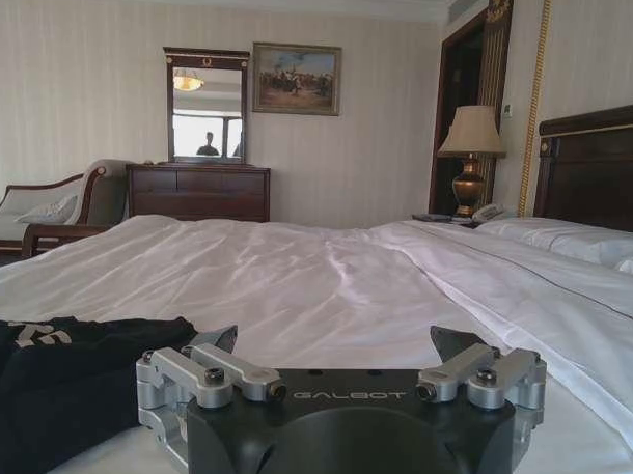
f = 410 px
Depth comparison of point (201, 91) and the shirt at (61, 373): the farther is point (201, 91).
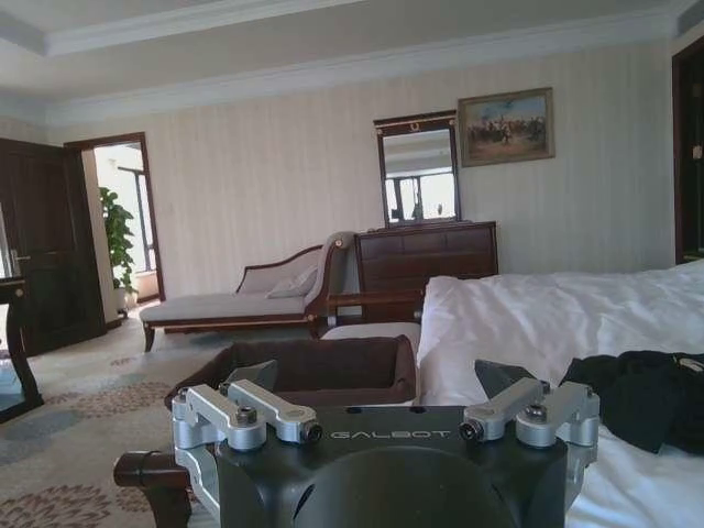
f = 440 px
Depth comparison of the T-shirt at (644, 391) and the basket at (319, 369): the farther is the basket.
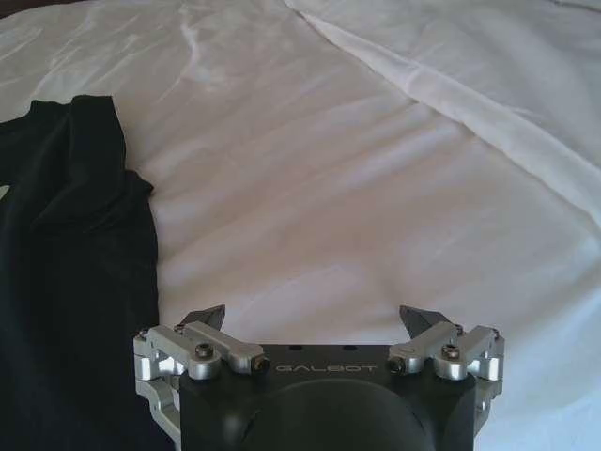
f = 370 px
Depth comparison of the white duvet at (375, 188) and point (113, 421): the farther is the white duvet at (375, 188).
